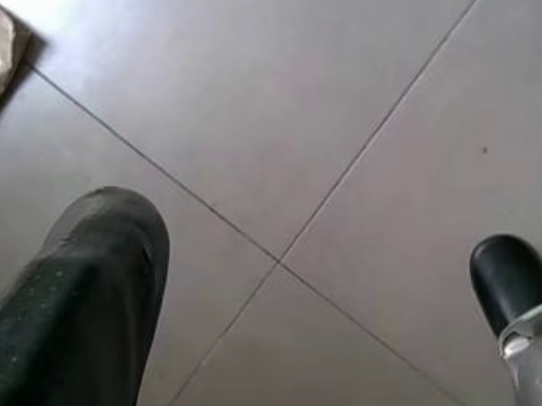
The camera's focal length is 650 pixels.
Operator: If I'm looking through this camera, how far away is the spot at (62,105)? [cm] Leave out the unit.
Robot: 74.2
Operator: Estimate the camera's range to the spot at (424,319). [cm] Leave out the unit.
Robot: 67.3
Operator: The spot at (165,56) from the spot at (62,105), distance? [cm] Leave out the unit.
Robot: 13.4
